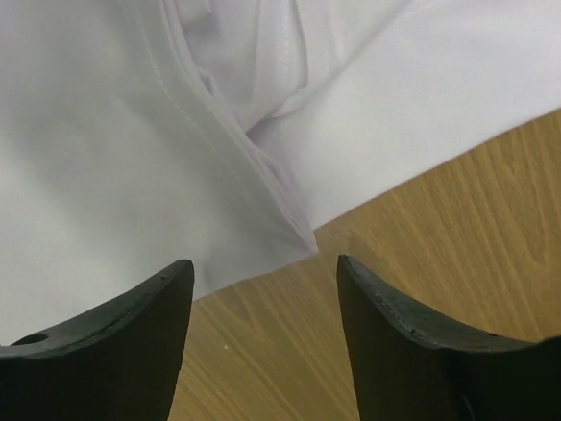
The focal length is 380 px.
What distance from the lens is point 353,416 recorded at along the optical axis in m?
0.242

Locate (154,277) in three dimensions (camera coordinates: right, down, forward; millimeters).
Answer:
(-40, 21, 121)

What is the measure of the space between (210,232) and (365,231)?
8.2cm

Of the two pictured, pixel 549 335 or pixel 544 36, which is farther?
pixel 549 335

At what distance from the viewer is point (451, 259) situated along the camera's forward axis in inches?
8.64

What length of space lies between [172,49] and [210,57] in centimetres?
1.5

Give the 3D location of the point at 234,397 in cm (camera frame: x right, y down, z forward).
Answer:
(-2.7, 11.1, 22.3)

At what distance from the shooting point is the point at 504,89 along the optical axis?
190 millimetres

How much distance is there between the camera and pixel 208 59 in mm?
152

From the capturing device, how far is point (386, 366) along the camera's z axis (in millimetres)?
85

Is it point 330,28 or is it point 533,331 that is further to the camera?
point 533,331

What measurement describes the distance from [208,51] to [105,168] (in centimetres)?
6.9

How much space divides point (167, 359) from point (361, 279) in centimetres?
6.3

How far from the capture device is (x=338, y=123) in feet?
0.604

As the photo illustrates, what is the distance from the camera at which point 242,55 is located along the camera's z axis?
15.7 centimetres

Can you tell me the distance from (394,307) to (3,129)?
0.170 meters

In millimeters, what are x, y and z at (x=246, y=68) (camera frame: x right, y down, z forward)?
(-14, -59, 159)

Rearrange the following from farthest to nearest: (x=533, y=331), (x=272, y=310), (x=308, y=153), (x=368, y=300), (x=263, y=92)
1. (x=533, y=331)
2. (x=272, y=310)
3. (x=308, y=153)
4. (x=263, y=92)
5. (x=368, y=300)

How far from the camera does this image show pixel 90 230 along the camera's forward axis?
17.9cm

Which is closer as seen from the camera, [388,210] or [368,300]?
[368,300]

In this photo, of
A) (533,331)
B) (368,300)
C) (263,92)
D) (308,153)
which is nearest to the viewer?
(368,300)

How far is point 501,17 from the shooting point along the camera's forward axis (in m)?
0.177

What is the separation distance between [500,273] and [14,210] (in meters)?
0.264
